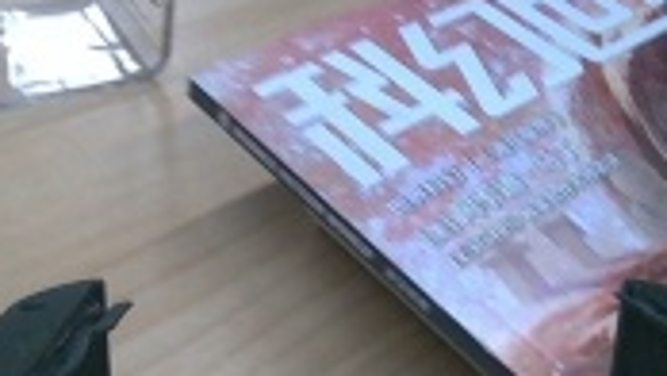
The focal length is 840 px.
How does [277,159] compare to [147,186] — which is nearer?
[277,159]

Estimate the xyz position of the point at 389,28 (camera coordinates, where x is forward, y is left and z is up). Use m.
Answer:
(0.229, -0.014, 0.041)

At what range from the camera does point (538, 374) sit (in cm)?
15.5

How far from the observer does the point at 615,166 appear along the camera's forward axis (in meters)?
0.202

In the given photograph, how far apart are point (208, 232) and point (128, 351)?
0.044 m

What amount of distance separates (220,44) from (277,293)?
0.107 metres

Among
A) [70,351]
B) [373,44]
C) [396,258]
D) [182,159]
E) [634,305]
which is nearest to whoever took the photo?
[70,351]

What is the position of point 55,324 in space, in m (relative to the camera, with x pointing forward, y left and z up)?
(0.078, 0.027, -0.013)

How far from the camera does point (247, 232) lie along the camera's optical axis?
0.747 ft

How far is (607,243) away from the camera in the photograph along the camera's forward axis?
183 mm

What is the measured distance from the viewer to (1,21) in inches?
10.72

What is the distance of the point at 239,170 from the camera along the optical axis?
244 millimetres

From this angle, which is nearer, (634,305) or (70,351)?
(70,351)

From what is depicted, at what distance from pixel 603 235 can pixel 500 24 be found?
79 millimetres

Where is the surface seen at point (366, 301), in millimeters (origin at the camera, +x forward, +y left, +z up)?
(218, -8, -30)

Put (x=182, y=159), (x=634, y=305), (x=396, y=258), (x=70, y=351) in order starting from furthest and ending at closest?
(x=182, y=159)
(x=396, y=258)
(x=634, y=305)
(x=70, y=351)

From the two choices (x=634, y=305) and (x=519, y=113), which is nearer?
(x=634, y=305)

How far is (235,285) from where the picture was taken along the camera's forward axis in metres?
0.213

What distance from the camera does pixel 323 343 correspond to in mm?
206

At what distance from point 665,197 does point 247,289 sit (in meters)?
0.102

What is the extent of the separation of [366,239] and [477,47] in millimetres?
80

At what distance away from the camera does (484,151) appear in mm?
198

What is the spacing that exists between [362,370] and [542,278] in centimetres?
5.3
